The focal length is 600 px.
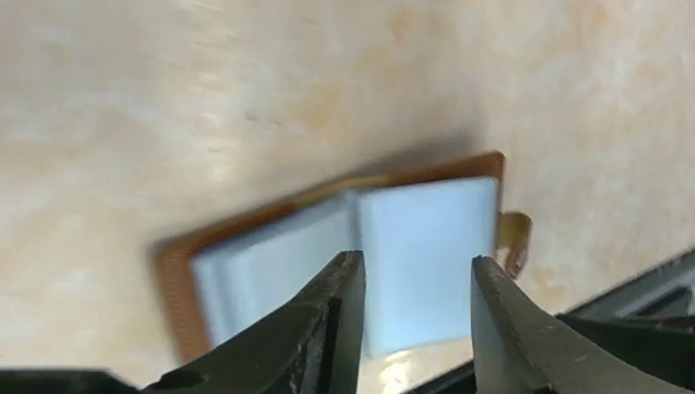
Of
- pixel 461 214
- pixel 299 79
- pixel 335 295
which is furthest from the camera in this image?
pixel 461 214

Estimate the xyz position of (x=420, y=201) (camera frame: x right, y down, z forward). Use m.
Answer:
(0.032, 0.002, 0.258)

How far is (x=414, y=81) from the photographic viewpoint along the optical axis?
10.16 inches

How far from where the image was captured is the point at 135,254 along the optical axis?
21.9 centimetres

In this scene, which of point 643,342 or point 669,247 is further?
point 669,247

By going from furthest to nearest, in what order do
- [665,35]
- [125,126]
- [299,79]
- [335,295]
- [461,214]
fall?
[665,35] > [461,214] > [299,79] > [125,126] > [335,295]

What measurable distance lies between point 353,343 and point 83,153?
0.120 meters

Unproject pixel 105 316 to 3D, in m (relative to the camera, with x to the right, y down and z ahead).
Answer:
(-0.086, 0.042, 0.222)

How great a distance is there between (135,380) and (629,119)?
1.048 feet

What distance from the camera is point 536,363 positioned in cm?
7.8

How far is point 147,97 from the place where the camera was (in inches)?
7.86

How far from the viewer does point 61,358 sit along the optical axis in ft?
0.716

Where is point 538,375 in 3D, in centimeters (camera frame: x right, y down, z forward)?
(2.4, 2.3, 7.3)

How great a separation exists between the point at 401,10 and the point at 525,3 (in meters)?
0.075

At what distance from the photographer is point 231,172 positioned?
0.227 m

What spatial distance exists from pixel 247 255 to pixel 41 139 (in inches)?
3.03

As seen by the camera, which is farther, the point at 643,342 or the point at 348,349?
the point at 643,342

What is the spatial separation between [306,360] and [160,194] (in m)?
0.146

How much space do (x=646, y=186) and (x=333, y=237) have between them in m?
0.283

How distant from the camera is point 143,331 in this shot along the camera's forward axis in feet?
0.764

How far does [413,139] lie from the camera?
0.890 feet

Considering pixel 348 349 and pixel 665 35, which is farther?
pixel 665 35

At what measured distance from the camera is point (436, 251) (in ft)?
0.891
